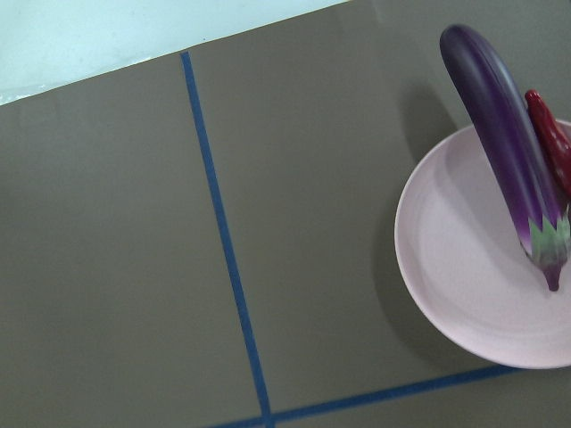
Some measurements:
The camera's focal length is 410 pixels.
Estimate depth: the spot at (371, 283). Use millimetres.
I'd estimate 405 millimeters.
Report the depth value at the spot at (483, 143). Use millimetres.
About 353 millimeters from the camera.
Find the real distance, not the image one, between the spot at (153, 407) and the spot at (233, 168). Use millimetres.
It comes to 255 millimeters.
